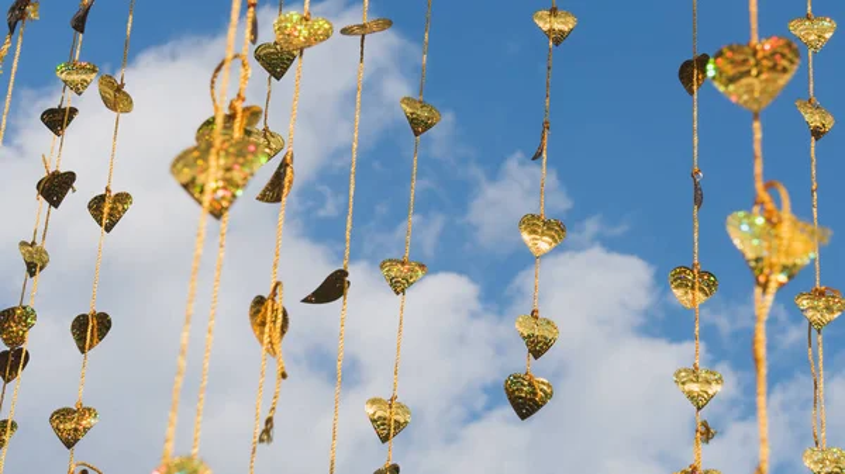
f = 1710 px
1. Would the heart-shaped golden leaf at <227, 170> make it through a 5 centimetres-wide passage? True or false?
True
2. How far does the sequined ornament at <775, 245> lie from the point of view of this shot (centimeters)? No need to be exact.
71 centimetres
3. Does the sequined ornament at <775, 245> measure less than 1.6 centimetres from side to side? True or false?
False
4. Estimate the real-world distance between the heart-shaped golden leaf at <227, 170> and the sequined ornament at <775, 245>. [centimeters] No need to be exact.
24 centimetres
